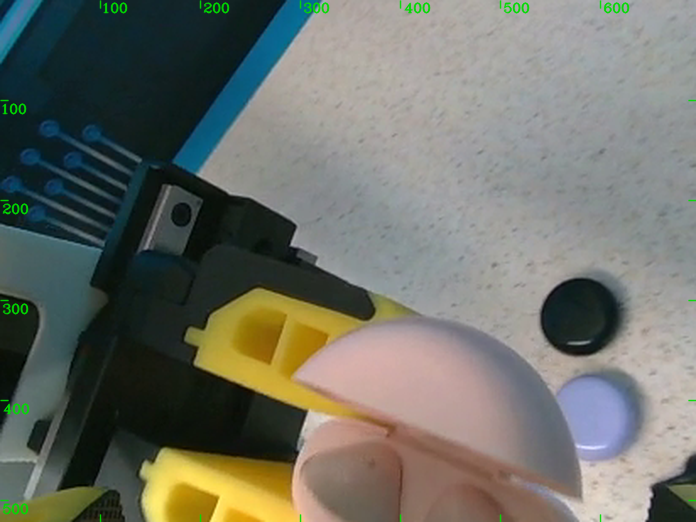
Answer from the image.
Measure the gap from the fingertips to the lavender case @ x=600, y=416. The gap from the gripper tips to the lavender case @ x=600, y=416 is around 307 mm.
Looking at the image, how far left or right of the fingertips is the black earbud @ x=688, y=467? To line the gripper up with the black earbud @ x=688, y=467, it needs to move 164 mm right.
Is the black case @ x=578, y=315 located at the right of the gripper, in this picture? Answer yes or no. Yes
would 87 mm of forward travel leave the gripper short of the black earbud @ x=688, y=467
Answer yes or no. Yes
